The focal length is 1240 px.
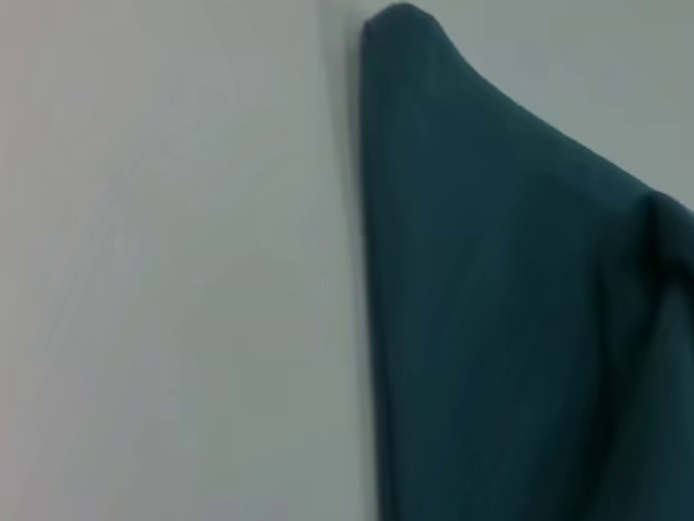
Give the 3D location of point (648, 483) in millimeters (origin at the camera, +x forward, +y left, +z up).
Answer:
(272, -67, -50)

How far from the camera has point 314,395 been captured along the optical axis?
238 millimetres

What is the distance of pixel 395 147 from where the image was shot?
0.974 ft

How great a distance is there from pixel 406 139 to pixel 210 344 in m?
0.095

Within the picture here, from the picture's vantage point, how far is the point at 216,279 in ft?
0.776

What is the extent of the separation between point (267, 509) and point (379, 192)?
3.71 inches

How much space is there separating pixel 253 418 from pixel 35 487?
0.048 meters

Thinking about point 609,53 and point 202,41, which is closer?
point 202,41

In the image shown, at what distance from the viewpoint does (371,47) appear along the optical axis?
1.033 feet

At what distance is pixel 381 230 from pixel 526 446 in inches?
2.28

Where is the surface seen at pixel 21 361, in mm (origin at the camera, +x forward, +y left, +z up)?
(197, 51, -16)

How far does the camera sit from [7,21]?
0.775 feet

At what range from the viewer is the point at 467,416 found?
263 mm

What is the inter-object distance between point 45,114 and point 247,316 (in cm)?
5.1

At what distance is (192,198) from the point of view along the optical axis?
0.244 meters

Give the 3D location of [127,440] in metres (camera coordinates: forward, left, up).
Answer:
(0.203, 0.036, -0.029)

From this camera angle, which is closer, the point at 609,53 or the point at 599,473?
the point at 599,473

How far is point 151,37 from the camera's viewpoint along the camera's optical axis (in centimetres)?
26.2

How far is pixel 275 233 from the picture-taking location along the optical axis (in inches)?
10.06

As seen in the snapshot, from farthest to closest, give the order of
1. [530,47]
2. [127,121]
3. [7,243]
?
1. [530,47]
2. [127,121]
3. [7,243]

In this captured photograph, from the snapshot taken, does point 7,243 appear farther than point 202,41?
No

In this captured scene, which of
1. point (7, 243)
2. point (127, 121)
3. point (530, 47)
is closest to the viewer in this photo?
point (7, 243)

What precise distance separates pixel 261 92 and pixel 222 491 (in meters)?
0.102
